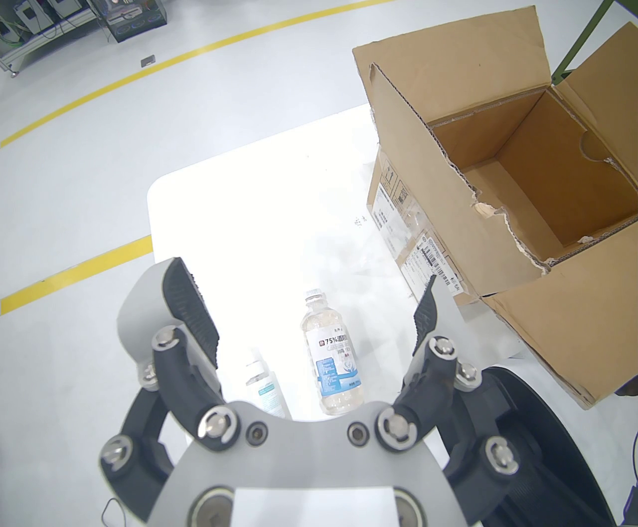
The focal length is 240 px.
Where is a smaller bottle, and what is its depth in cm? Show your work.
Position in the image: (264, 392)
Edges: (248, 391), (275, 380)
Size in pixels = √((275 − 248)² + (391 − 380)²) = 29 px
Actual size ≈ 4.3 cm
Depth = focal length × actual size / size in pixels = 240 × 4.3 / 29 = 35.6 cm
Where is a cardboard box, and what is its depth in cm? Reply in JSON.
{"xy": [508, 170], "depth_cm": 45.6}
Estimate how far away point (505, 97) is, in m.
0.324
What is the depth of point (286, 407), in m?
0.367
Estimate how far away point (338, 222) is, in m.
0.468
